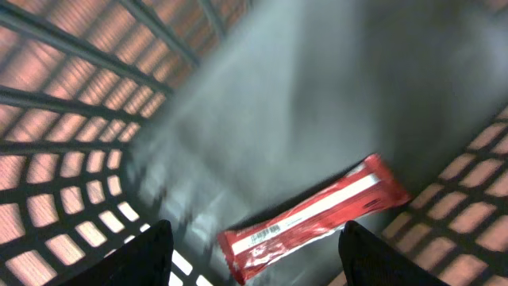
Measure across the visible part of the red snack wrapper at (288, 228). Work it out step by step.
Real size ~ 17.3 cm
Edges: (226, 260), (392, 176)
Apparent size = sqrt((392 - 226)**2 + (260 - 176)**2) = 186 px
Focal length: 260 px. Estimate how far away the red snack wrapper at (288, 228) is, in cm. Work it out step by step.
Distance = focal length * real size / apparent size = 260 * 17.3 / 186 = 24.2 cm
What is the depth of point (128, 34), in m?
0.156
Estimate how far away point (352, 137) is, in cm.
24.8
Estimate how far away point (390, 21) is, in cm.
24.2
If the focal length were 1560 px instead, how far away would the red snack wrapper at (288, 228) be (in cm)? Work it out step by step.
Distance = focal length * real size / apparent size = 1560 * 17.3 / 186 = 145.1 cm
